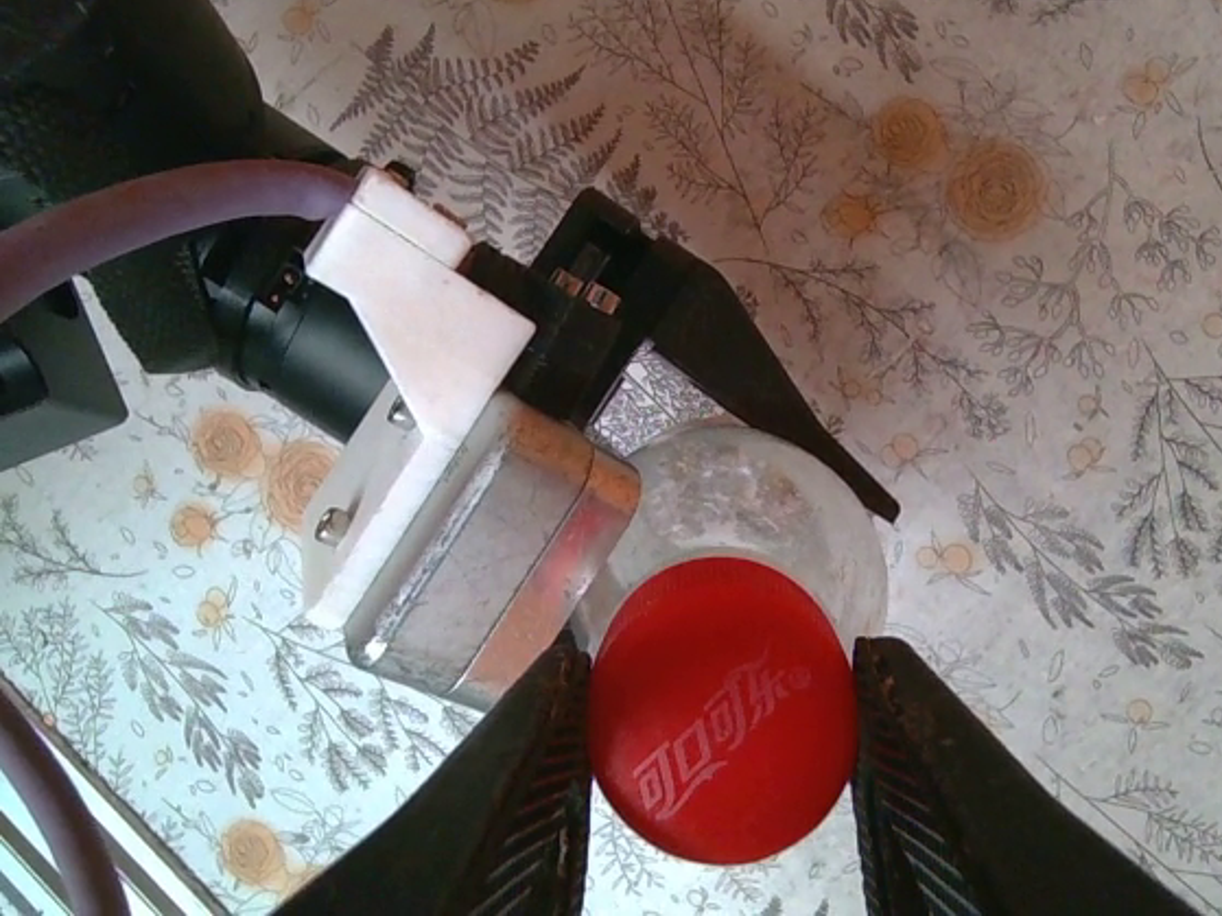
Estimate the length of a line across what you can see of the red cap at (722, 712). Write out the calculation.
Physical size ≈ 3.1 cm
Edge pixels: (722, 558), (722, 862)
Size in pixels = 862 − 558 = 304 px
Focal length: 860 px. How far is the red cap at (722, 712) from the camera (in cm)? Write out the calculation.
Depth = focal length × physical size / size in pixels = 860 × 3.1 / 304 = 8.8 cm
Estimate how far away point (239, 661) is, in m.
0.363
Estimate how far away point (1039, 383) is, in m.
0.325
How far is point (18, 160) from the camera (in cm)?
11.8
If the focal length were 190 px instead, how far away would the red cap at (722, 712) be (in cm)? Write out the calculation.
Depth = focal length × physical size / size in pixels = 190 × 3.1 / 304 = 1.9 cm
